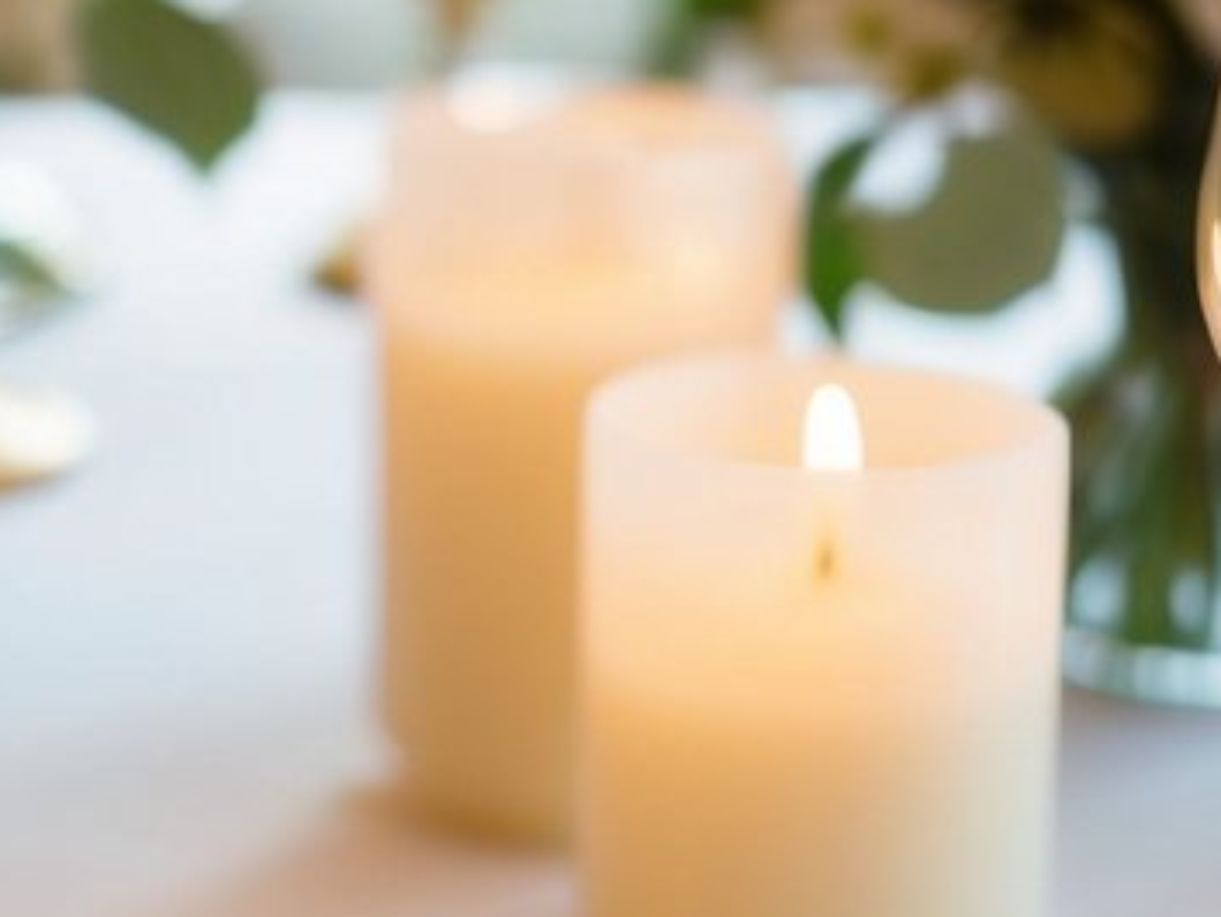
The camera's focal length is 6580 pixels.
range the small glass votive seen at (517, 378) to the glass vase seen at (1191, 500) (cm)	14
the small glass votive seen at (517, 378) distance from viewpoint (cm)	101
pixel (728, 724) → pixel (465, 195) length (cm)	13
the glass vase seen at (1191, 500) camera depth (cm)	109
